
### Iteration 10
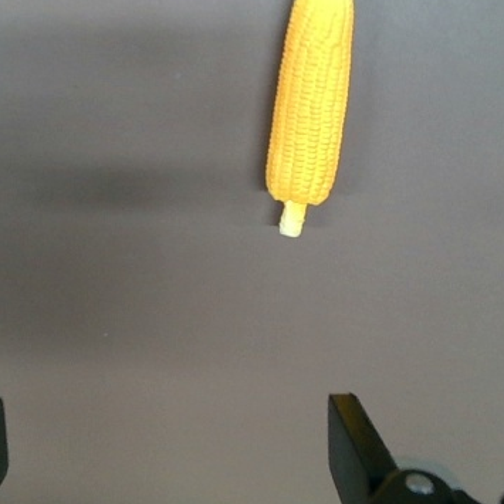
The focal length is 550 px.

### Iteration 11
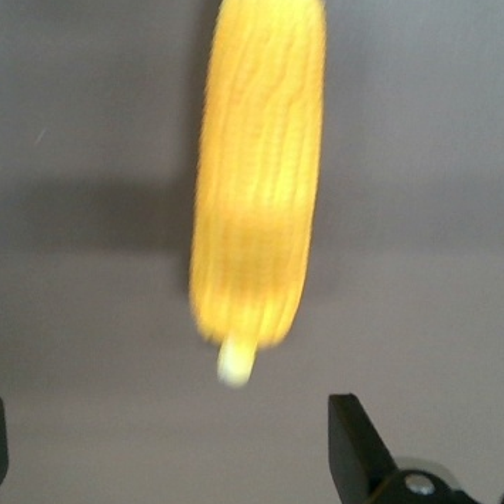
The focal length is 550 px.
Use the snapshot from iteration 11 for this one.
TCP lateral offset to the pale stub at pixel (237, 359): 26 millimetres to the right
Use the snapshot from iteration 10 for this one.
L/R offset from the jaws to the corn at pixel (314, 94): 86 millimetres to the right
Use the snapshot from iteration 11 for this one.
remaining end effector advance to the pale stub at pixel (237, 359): 85 millimetres
